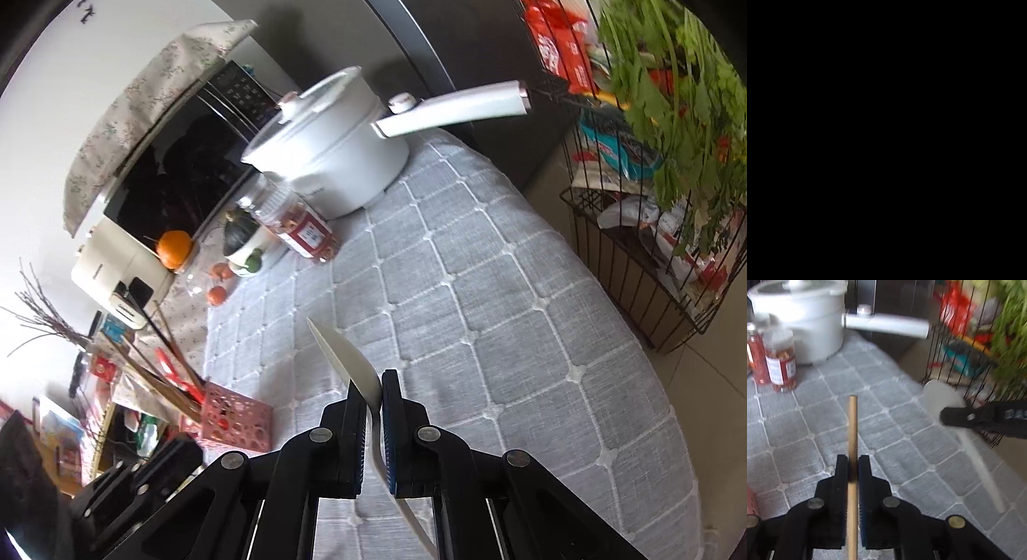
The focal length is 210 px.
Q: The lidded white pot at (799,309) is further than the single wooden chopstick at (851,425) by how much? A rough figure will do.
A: 0.20 m, approximately.
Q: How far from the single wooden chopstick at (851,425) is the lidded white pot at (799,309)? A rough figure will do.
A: ~0.33 m
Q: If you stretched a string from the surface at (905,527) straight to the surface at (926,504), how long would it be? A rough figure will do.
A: ~0.24 m
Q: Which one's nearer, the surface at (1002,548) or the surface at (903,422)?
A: The surface at (1002,548) is closer.
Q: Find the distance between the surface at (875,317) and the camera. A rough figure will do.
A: The depth is 0.45 m.
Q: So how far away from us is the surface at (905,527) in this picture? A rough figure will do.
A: Its depth is about 0.07 m.
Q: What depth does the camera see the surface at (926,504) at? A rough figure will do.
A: Somewhere near 0.28 m.
